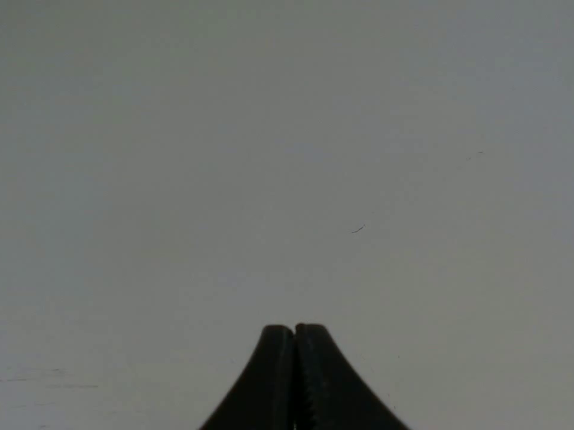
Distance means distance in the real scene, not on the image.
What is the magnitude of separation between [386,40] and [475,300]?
0.16 meters

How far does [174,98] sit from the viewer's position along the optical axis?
33.0cm

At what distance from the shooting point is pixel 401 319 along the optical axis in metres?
0.31

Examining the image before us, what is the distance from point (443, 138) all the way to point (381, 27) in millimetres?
77

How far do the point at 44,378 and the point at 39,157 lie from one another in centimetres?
13.2

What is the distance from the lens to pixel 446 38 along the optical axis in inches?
12.81

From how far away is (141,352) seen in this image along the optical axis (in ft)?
1.04

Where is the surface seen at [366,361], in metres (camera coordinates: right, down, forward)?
(0.046, 0.085, 0.314)

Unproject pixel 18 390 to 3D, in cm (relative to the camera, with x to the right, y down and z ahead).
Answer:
(-15.9, 10.4, 31.8)

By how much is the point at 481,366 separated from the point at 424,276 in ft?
0.19

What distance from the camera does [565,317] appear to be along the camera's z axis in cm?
30.6

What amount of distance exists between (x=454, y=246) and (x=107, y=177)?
0.21 m

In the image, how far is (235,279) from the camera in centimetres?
31.7

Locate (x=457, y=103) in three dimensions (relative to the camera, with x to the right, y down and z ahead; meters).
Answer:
(0.099, -0.065, 0.321)

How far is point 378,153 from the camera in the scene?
32.0cm

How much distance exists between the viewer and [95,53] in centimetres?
33.6

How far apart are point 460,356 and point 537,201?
99mm

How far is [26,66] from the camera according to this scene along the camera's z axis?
1.106 ft
